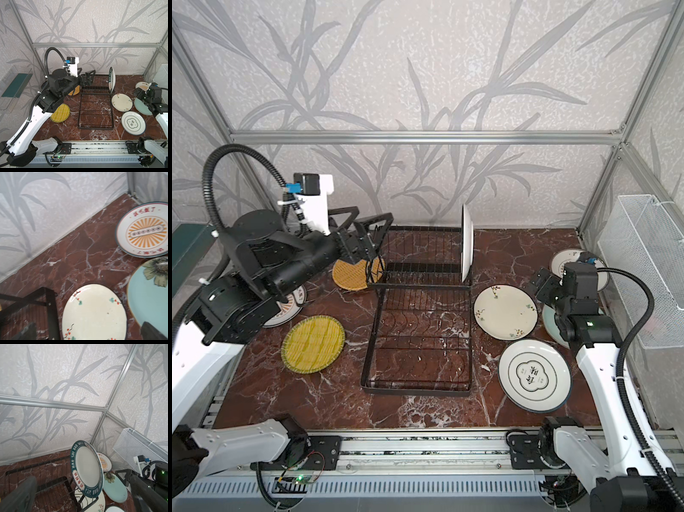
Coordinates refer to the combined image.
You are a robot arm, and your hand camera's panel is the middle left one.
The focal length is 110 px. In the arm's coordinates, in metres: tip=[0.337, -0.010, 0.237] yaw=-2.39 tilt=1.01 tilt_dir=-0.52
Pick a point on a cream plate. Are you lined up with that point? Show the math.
Cream plate: at (93, 318)
Going straight down, the gripper lands at: (124, 325)
Gap right in the picture ~ -0.088 m
Gap up in the picture ~ 0.018 m
Picture right, in the arm's axes = (cos(yaw), sin(yaw)) = (cos(-2.39), sin(-2.39)) = (-0.731, -0.683)
Picture up, in the arm's axes = (-sin(yaw), cos(yaw)) = (0.683, -0.731)
Move = gap right * picture right + gap up * picture up = -0.088 * (-0.731, -0.683) + 0.018 * (0.683, -0.731) = (0.077, 0.047) m
Goal = tip + move = (0.337, -0.010) + (0.077, 0.047) = (0.414, 0.037) m
Length of the move = sqrt(0.077**2 + 0.047**2) = 0.090 m
Lined up (within 0.02 m)? 0.090 >= 0.02, so no
